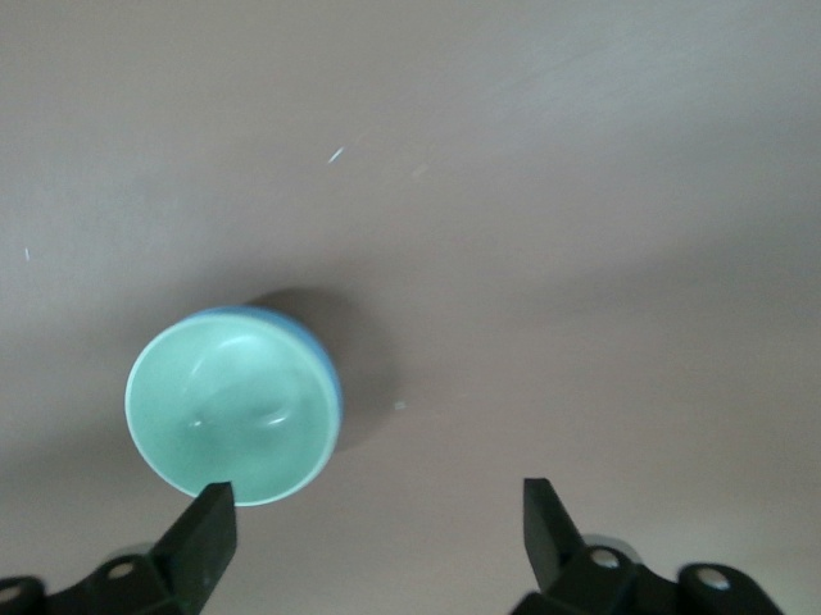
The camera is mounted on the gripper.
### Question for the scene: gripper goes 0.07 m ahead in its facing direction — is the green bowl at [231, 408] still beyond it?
Yes

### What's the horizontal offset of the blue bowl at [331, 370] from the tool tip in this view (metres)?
Something like 0.038 m to the left.

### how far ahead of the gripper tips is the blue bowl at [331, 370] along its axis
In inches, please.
It's 5.6 in.

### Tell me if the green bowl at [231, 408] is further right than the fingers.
No

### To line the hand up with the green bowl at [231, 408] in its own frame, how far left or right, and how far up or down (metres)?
Move the gripper 0.111 m to the left and 0.027 m down.

